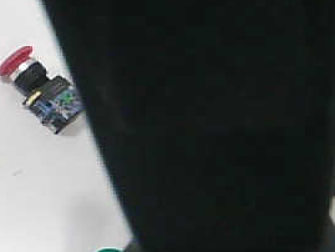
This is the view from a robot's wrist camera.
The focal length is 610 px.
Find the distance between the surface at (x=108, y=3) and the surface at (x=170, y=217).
3.3 cm.
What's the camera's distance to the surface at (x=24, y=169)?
54.4 cm.
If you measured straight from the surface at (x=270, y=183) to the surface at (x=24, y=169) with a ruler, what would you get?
48.6 cm.
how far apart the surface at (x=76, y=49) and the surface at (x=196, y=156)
1.9 cm.
